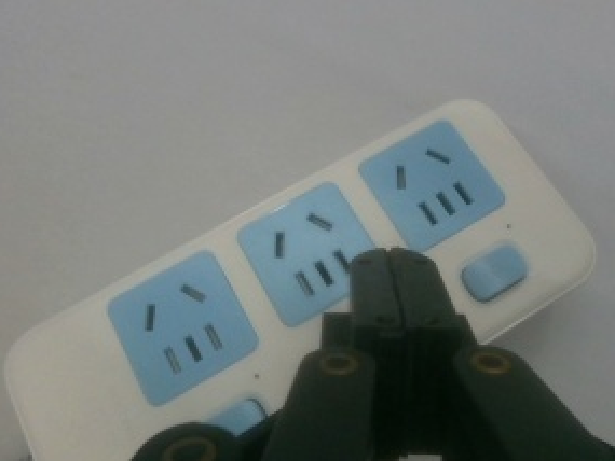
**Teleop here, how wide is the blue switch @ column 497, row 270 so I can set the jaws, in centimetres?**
1.1

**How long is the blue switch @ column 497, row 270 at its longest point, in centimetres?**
1.8

